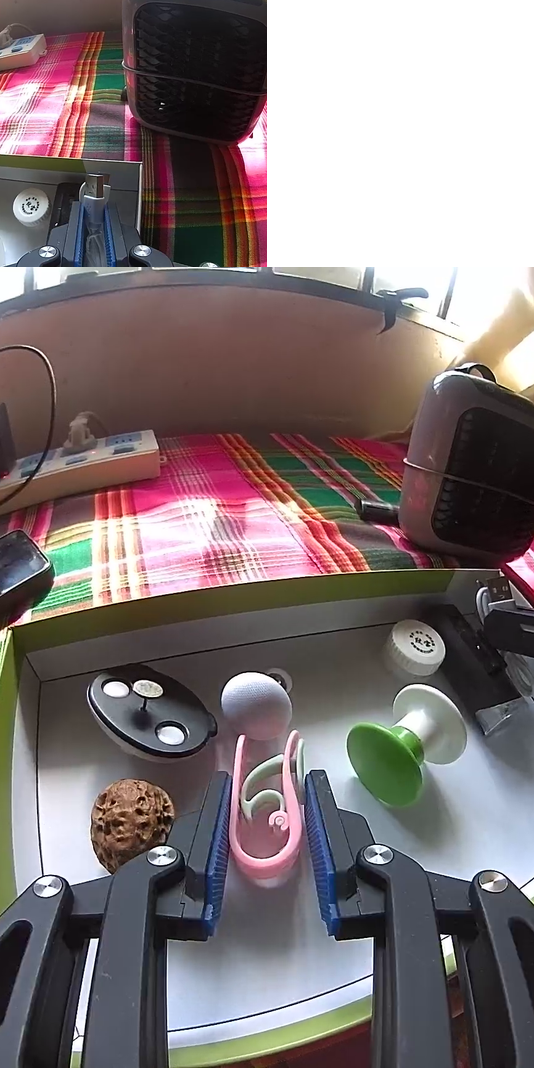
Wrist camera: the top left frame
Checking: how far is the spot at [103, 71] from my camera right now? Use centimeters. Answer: 28.0 centimeters
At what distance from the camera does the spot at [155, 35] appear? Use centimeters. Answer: 13.5 centimeters
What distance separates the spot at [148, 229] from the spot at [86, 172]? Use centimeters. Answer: 5.8 centimeters
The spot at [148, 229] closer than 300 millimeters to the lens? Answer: yes
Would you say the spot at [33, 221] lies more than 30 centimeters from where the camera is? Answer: no
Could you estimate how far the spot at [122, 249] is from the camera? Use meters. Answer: 0.076 meters
